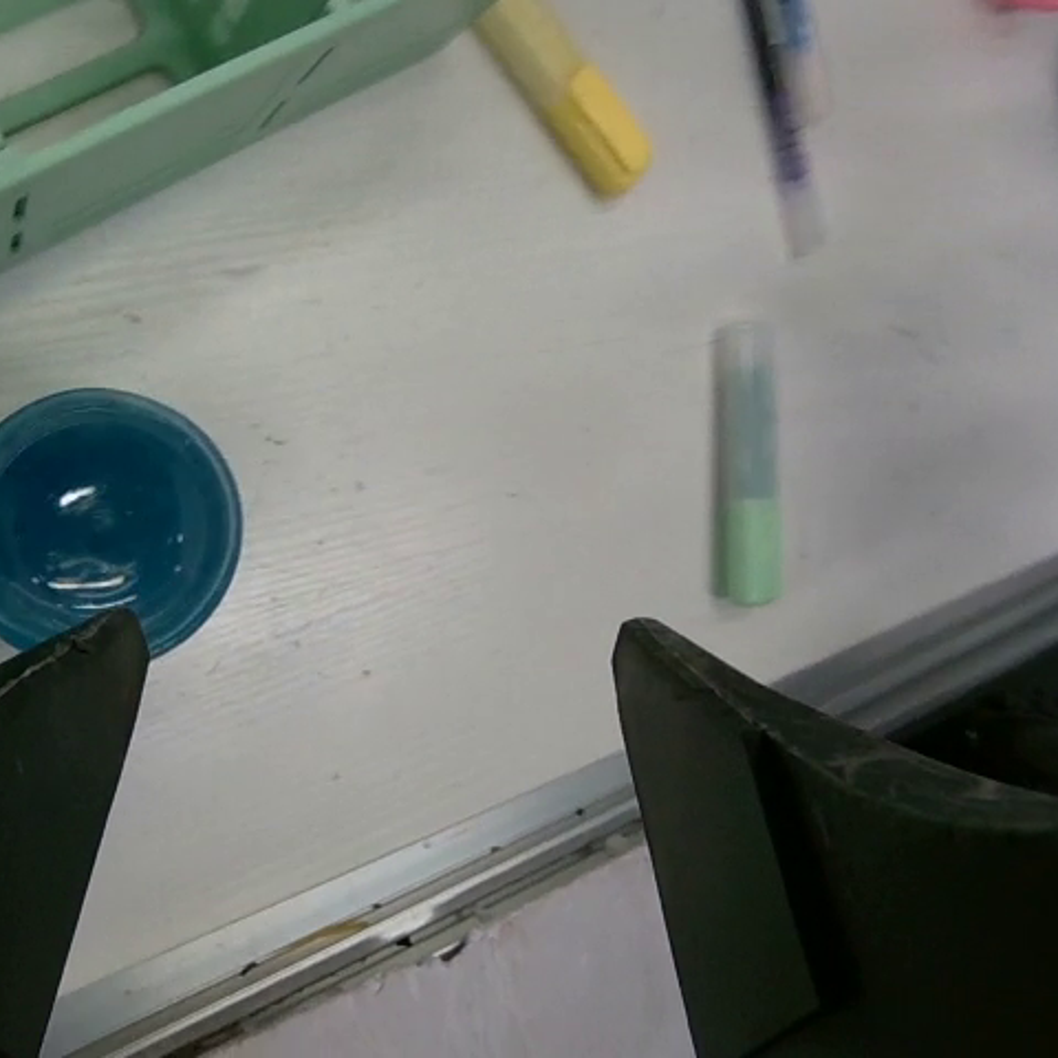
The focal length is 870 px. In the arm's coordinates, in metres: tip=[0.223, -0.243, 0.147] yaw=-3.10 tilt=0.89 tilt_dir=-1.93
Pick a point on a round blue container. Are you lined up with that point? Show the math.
Round blue container: pixel (98, 501)
Where the gripper would land if lowered straight down: (206, 554)
Offset right in the image ≈ -0.038 m
Offset up in the image ≈ 0.021 m
Image right, in the arm's axes = (cos(yaw), sin(yaw)) = (cos(-3.10), sin(-3.10)) = (-0.999, -0.042)
Image up, in the arm's axes = (-sin(yaw), cos(yaw)) = (0.042, -0.999)
Move = offset right · image right + offset up · image up = -0.038 · (-0.999, -0.042) + 0.021 · (0.042, -0.999) = (0.039, -0.019) m
Goal = tip + move = (0.223, -0.243) + (0.039, -0.019) = (0.262, -0.262) m
Length of the move = √(0.039² + (-0.019)²) = 0.043 m
Lined up (within 0.02 m)? 0.043 ≥ 0.02, so no
